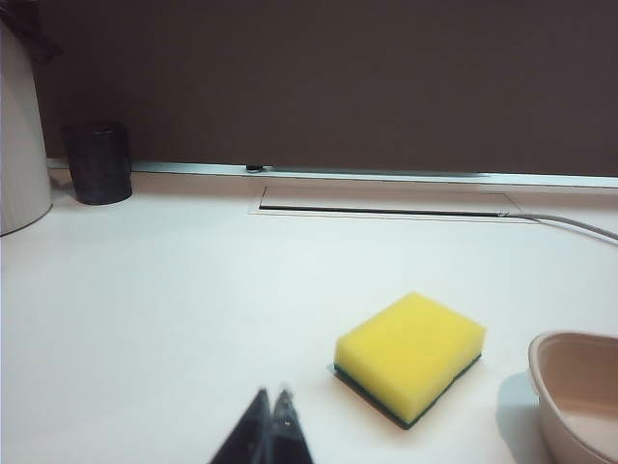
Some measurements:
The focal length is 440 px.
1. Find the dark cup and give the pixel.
(98, 160)
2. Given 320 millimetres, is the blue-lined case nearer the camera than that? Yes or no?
I don't see the blue-lined case anywhere in the frame.
